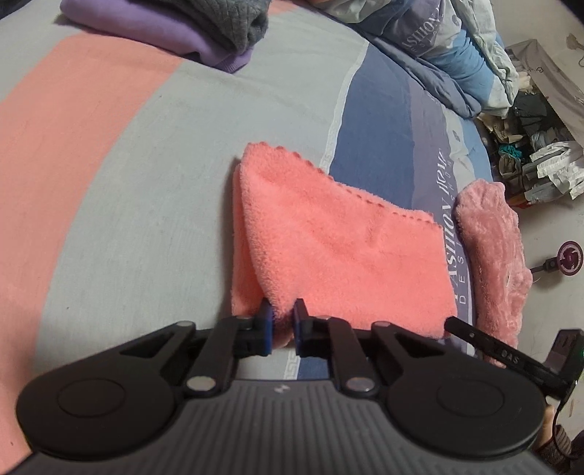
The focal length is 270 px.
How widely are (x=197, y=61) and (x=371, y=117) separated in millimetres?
309

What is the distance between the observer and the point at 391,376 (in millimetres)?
68

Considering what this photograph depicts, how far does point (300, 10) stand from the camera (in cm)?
49.0

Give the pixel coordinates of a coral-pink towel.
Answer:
[339, 252]

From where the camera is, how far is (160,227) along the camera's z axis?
220 mm

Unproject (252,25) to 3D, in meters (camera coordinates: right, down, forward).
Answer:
(-0.035, -0.260, 0.258)

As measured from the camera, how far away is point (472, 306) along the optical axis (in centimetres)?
37.9

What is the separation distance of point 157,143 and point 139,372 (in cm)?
23.4

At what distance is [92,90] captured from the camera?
0.689ft

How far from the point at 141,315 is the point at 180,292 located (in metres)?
0.039

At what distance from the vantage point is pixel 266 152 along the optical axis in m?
0.233

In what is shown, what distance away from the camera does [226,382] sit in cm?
6.3

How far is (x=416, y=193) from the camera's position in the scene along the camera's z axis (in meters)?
0.432

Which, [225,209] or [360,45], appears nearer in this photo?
[225,209]

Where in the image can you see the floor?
(549, 228)

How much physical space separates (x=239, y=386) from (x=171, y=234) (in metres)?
0.188

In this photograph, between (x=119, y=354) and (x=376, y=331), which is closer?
(x=119, y=354)

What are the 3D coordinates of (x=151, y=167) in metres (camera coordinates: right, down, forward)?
(-0.121, -0.066, 0.228)

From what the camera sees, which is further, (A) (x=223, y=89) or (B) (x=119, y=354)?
(A) (x=223, y=89)
